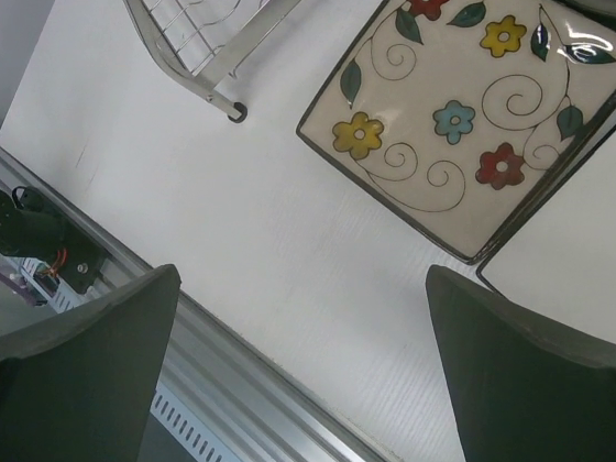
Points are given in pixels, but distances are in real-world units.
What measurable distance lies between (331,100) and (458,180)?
0.144 meters

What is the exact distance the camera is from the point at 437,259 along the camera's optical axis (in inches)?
15.20

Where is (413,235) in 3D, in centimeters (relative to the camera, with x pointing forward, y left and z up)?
(39.7, -9.7, -0.5)

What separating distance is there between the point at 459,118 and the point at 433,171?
0.165ft

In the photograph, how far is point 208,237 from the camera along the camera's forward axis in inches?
19.57

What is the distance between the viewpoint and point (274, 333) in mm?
448

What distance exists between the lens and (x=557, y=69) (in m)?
0.344

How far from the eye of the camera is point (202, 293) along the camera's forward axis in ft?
1.613

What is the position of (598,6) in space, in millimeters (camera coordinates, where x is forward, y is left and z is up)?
(319, -217, 168)

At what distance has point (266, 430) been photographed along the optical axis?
0.438 m

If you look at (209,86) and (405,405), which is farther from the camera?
(209,86)

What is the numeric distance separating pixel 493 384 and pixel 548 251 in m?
0.281

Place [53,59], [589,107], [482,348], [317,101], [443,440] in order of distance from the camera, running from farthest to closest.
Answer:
[53,59], [317,101], [443,440], [589,107], [482,348]

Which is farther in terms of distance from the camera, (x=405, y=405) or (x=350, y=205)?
(x=350, y=205)

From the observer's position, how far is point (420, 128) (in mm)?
386

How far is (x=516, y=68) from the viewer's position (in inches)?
14.10

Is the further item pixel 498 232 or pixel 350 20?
pixel 350 20

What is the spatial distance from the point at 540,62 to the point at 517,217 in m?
0.131

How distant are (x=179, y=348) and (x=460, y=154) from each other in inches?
14.48

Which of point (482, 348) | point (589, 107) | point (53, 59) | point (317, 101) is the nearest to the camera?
point (482, 348)

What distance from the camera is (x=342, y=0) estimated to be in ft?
1.496

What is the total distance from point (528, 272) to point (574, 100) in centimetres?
13.9

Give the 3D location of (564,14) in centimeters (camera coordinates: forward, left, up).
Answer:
(34.0, -20.4, 17.2)
